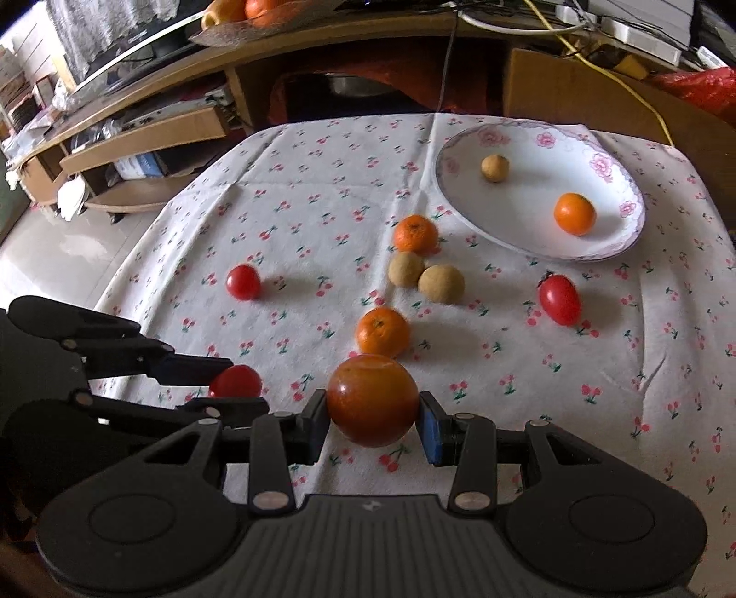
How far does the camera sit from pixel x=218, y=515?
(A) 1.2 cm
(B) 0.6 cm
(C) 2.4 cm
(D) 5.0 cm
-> D
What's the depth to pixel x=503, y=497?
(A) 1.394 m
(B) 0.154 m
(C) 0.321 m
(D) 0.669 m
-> B
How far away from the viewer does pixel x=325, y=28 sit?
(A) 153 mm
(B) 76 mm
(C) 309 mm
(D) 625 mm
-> C
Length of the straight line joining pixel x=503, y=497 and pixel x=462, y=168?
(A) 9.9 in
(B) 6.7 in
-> A
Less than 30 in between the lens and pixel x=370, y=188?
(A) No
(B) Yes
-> B
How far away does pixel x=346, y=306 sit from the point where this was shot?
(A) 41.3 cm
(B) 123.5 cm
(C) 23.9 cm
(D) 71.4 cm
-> C
